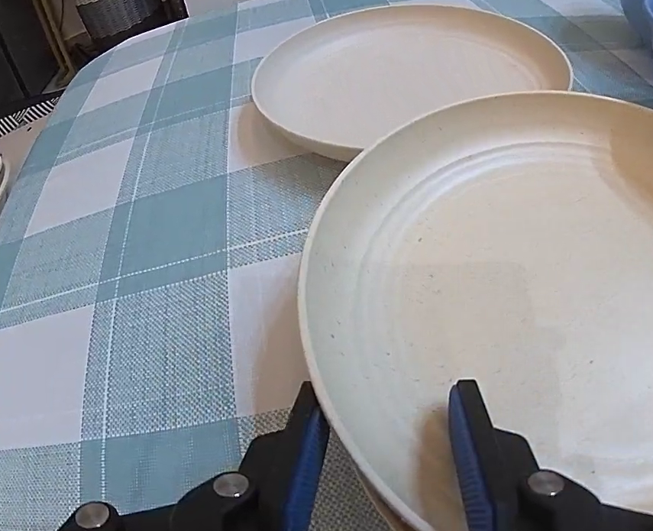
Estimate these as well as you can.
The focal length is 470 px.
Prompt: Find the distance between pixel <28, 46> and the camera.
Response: 189.7 cm, roughly.

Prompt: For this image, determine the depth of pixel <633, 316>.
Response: I'd say 15.2 cm.

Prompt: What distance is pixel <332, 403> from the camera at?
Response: That's 11.4 cm.

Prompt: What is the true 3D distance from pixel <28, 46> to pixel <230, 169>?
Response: Roughly 245.1 cm.

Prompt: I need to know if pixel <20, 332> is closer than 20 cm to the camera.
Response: no

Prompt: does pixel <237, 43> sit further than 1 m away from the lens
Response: no

